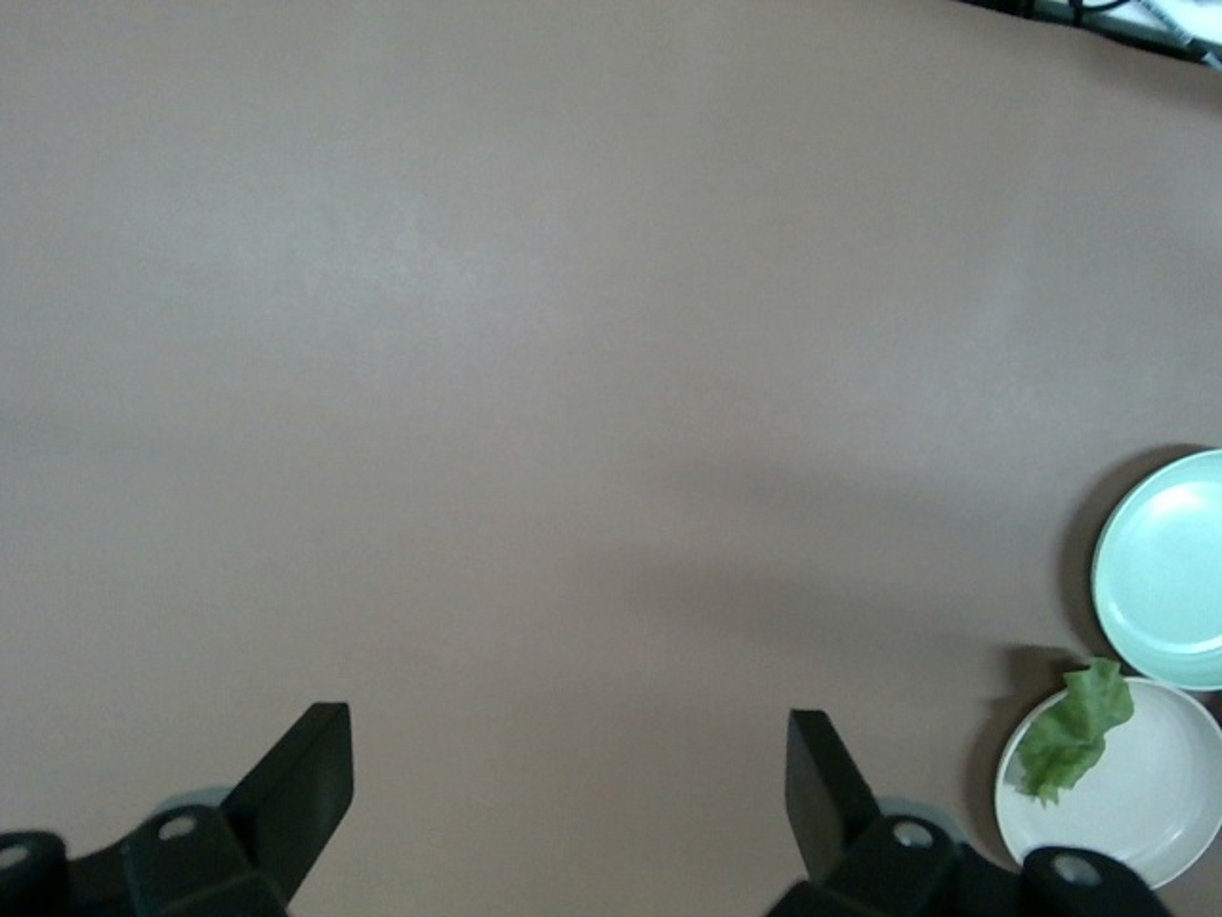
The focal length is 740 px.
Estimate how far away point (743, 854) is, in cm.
62.7
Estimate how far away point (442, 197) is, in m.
0.55
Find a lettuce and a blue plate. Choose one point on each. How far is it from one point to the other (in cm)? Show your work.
Lettuce: pixel (1062, 744), depth ≈ 57.6 cm
Blue plate: pixel (1156, 577), depth ≈ 59.5 cm
Difference in the image plane ≈ 15.5 cm
Depth difference = 59.5 - 57.6 = 1.9 cm
Distance = √(difference in the image plane² + depth difference²) = √(15.5² + 1.9²) = 15.6 cm
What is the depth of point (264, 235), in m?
0.55
